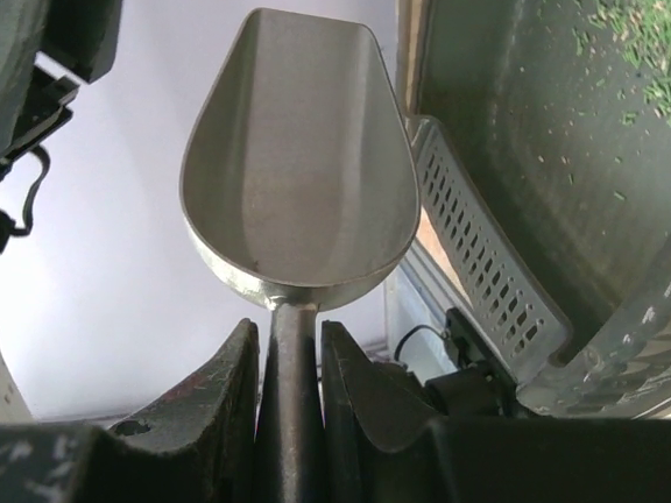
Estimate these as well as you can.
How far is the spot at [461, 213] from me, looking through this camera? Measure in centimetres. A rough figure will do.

33

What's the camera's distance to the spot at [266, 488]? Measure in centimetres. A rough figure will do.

9

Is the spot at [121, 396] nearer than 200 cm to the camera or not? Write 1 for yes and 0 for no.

1

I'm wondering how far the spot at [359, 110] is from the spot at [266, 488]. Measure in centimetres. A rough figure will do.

14

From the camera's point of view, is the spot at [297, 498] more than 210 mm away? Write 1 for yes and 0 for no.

0

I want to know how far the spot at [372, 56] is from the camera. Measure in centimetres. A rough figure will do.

21

